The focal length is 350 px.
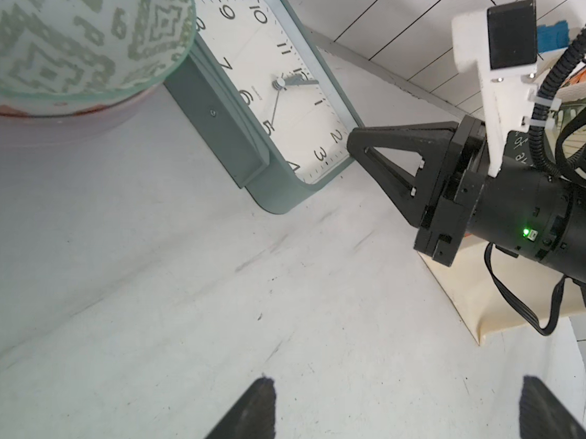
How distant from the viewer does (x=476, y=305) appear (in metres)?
0.350

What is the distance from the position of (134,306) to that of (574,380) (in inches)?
24.52

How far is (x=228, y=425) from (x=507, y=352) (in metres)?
0.425

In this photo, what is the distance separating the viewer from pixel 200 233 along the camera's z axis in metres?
0.232

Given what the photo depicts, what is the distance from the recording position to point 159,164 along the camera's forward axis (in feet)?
0.757

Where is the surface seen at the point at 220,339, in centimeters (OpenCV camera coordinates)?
(-3.6, 6.3, 22.1)

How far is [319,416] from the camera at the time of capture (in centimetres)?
23.9

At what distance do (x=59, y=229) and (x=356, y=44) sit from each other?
32.9cm

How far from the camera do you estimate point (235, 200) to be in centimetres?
25.2

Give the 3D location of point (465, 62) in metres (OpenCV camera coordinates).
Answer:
(0.096, -0.083, 0.175)

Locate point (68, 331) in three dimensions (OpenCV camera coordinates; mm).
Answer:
(-92, 44, 189)

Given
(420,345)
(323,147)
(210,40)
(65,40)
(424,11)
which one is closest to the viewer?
(65,40)

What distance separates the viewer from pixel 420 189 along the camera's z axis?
0.225m

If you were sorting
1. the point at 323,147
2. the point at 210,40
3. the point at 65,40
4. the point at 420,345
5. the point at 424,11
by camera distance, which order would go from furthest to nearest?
the point at 424,11
the point at 420,345
the point at 323,147
the point at 210,40
the point at 65,40

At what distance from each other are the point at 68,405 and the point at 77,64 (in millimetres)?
135

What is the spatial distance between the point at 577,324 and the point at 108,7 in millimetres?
793

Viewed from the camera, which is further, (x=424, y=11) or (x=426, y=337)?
(x=424, y=11)

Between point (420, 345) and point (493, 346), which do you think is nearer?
point (420, 345)

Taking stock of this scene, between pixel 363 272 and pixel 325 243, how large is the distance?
1.70 inches

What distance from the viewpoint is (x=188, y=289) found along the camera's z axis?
220mm

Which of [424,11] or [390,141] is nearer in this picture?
[390,141]

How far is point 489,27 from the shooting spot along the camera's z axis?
0.162 metres

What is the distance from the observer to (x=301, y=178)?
9.48 inches
